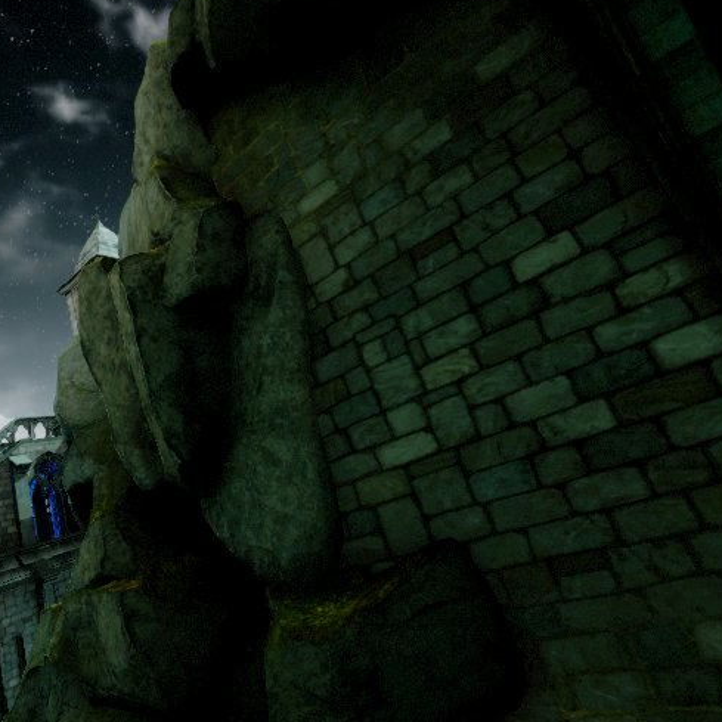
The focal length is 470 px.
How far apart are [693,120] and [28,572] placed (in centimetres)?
2734

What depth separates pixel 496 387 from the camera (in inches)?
279

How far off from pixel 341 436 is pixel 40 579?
20.8m

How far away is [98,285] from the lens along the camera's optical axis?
33.2 ft

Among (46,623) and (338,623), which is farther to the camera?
(46,623)

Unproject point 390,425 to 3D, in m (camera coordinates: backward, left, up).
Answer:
(-7.89, -0.45, -1.04)

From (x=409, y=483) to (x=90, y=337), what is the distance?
776 cm

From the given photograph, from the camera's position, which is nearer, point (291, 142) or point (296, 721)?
point (296, 721)

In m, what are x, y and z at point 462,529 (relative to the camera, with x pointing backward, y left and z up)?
(-7.31, -1.46, -2.45)

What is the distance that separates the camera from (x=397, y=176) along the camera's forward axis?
25.9 ft

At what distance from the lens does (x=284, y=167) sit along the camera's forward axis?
9.06 m

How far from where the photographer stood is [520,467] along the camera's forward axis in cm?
693

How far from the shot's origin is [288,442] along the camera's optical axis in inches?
340

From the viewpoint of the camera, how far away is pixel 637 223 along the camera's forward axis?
629 cm

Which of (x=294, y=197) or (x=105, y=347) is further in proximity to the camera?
(x=105, y=347)

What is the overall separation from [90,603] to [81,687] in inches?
60.1

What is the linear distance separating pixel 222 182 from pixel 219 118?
150 centimetres

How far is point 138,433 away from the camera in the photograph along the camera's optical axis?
9.50 m

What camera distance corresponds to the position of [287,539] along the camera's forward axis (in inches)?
332

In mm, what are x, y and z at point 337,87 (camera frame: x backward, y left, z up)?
(-8495, 453, 5104)

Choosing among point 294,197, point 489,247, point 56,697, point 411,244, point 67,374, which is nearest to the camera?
point 489,247

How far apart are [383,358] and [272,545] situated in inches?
154

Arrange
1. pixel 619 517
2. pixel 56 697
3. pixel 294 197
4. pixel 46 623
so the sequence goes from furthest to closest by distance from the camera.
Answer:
pixel 46 623 → pixel 56 697 → pixel 294 197 → pixel 619 517
